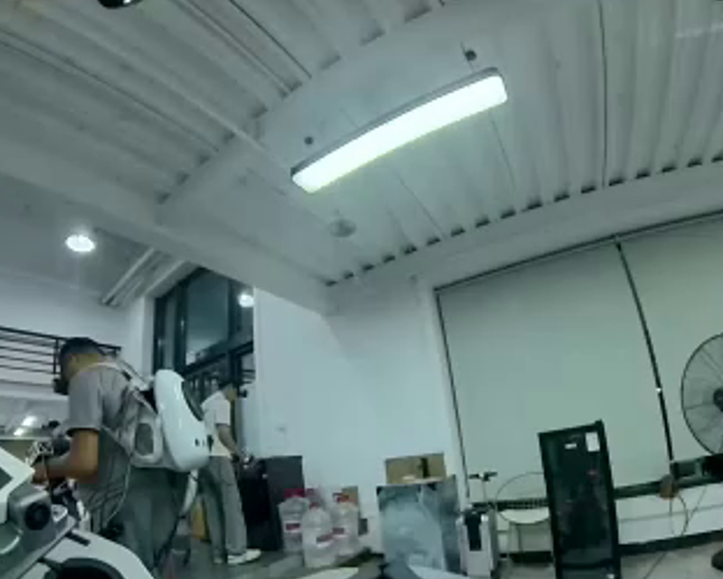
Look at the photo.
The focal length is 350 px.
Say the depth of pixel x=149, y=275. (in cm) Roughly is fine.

714 centimeters

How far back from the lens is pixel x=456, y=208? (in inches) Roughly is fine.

122 inches

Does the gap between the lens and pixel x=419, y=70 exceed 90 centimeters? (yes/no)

yes

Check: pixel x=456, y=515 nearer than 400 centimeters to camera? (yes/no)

yes

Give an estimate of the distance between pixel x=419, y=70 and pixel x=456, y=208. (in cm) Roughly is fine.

141 centimeters

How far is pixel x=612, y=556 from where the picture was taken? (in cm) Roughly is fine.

127 centimeters

